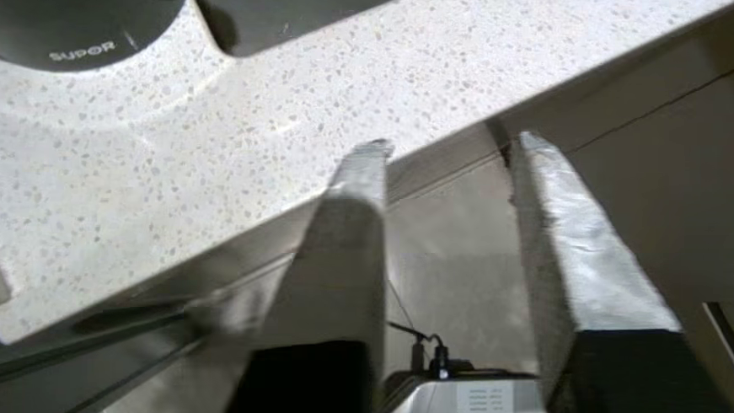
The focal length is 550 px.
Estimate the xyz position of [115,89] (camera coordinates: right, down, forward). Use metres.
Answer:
(-0.151, -0.071, 0.336)

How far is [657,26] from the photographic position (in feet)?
1.318

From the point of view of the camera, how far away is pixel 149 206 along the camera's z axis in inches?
12.93

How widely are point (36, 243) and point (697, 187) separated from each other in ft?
2.376

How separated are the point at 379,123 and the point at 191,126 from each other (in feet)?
0.384

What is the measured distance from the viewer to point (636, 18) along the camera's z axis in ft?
1.317

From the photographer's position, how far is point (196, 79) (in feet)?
1.132

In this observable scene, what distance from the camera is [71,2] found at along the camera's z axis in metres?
0.265

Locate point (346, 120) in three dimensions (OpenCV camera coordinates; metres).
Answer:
(-0.013, -0.056, 0.356)

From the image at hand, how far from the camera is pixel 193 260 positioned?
339mm

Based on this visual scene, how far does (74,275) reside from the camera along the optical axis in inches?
12.44

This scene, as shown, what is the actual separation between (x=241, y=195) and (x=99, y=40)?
11.6 centimetres

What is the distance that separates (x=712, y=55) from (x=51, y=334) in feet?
2.157

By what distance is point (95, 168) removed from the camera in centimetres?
32.7

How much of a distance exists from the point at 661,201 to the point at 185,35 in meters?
0.683

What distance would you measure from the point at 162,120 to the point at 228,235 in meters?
0.081

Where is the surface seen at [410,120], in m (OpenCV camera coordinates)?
(0.030, -0.058, 0.363)

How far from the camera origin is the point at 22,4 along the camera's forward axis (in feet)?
0.833
